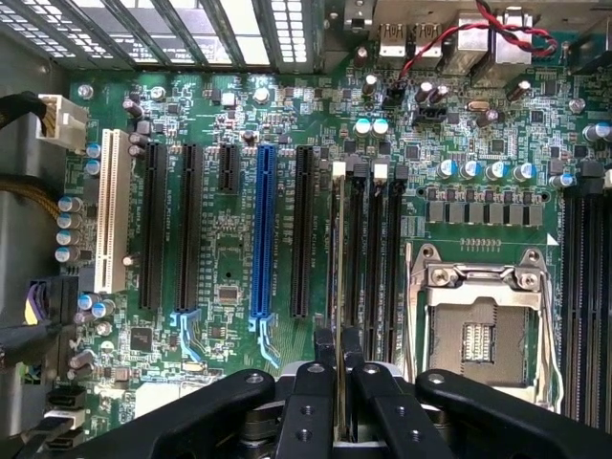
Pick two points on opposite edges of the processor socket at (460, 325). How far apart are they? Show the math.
True span ~ 7.6 cm
Edges: (406, 323), (552, 329)
Apparent span = sqrt((552 - 406)**2 + (329 - 323)**2) = 146 px
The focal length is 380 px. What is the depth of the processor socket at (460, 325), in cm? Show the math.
Depth = focal length * true span / apparent span = 380 * 7.6 / 146 = 19.8 cm
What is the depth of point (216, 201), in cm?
20.7
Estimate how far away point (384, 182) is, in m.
0.188
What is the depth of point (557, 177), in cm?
19.6
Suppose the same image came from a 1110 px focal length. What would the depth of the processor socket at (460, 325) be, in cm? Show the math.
Depth = focal length * true span / apparent span = 1110 * 7.6 / 146 = 57.8 cm
